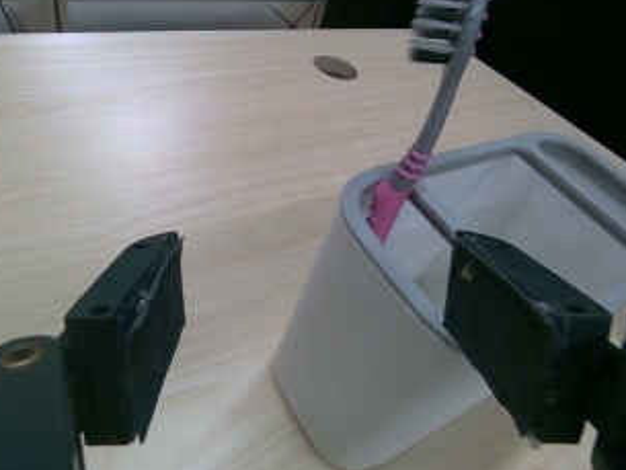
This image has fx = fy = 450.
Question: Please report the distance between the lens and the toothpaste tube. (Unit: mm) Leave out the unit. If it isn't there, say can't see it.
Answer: can't see it

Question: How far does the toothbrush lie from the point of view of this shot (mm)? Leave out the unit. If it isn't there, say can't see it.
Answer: 137

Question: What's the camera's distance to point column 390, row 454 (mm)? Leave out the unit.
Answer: 176

